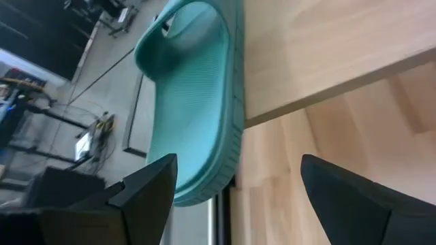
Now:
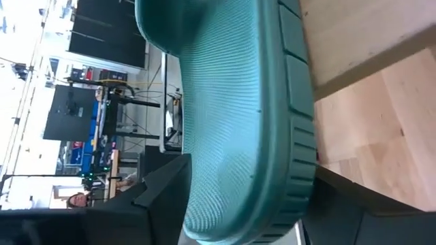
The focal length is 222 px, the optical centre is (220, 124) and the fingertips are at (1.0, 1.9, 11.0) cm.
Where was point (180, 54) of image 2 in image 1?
[158, 82]
